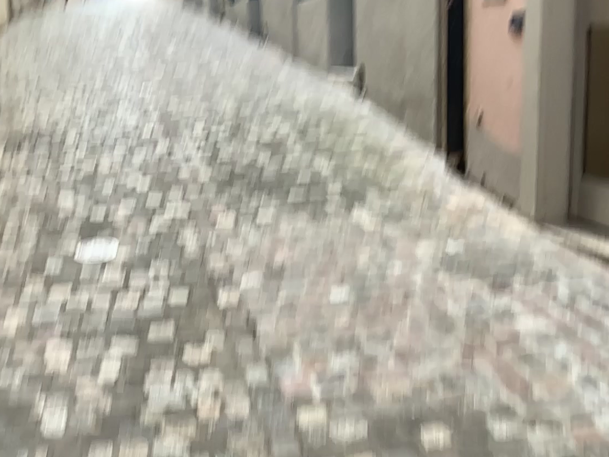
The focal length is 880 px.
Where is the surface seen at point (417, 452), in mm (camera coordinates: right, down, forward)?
(298, 600, 2391)

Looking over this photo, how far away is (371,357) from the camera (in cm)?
296

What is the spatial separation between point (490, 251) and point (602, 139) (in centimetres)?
115

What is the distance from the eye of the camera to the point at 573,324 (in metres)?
3.21

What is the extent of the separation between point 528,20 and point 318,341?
1.98 m

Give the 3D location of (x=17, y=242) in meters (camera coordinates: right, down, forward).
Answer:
(-1.34, 0.07, 4.01)

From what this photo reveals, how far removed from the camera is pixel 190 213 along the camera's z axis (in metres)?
4.47

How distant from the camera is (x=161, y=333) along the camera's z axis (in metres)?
3.13

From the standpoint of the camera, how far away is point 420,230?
4.26 metres

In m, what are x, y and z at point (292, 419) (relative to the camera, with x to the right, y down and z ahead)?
(-0.03, 0.56, 2.57)

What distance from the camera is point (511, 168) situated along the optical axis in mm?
4482

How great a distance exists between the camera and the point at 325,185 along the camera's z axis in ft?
16.3

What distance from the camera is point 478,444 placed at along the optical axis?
7.98 feet

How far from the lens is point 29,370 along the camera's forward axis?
2801 millimetres
